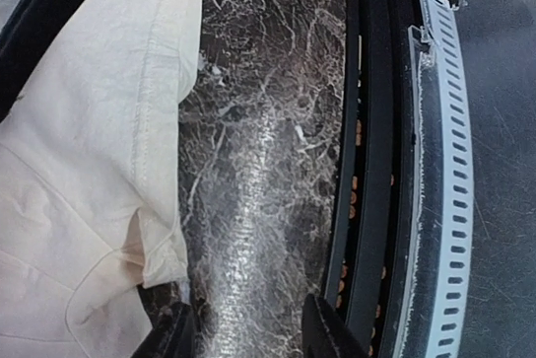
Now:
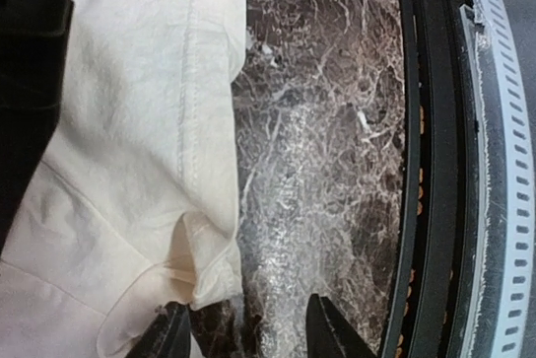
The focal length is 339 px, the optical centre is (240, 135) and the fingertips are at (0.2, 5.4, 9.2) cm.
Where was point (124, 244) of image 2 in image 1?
[90, 232]
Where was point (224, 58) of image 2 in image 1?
[174, 81]
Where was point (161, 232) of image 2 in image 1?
[119, 223]
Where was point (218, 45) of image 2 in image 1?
[170, 69]
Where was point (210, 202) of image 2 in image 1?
[155, 200]
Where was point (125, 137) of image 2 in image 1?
[91, 146]
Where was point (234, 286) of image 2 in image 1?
[178, 270]
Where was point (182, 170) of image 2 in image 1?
[135, 173]
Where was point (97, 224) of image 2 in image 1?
[68, 215]
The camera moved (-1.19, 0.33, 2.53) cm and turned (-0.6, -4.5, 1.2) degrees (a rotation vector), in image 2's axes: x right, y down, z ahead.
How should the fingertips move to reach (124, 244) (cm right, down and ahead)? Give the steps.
Match in image 1: (90, 232)
Lens distortion: too large to triangulate
Estimated depth ≈ 10.4 cm
Right of the camera ≈ -3.8 cm
Down from the camera ≈ 3.6 cm
From the fingertips = (right, down, depth) - fingertips = (-3.8, 3.6, 10.4) - (0.2, 5.4, 9.2) = (-4.0, -1.8, 1.2) cm
If I closed now, would that point be between the fingertips? no
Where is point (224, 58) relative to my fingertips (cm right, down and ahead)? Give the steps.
Match in image 1: (174, 81)
Lens distortion: small
Corrected for the turn = (174, 81) rotated by (0.6, 4.5, -1.2) degrees = (200, 79)
Disparity in x = 200 - 224 = -24 px
Pixels from centre = 200 - 240 = -40 px
Depth = (focal length * move right - pixels from centre * move ahead) / disparity = (339 * (-1.19) - (-40) * 2.53) / (-24) = (-403.41 - (-101.2)) / (-24) = -302.21 / (-24) = 12.6 cm
Right of the camera = (x - centre x) * depth / focal length = (224 - 240) * 12.6 / 339 = -0.6 cm
Down from the camera = (y - centre y) * depth / focal length = (58 - 135) * 12.6 / 339 = -2.9 cm
From the fingertips = (right, down, depth) - fingertips = (-0.6, -2.9, 12.6) - (0.2, 5.4, 9.2) = (-0.8, -8.3, 3.4) cm
If I closed now, would that point be between the fingertips? no
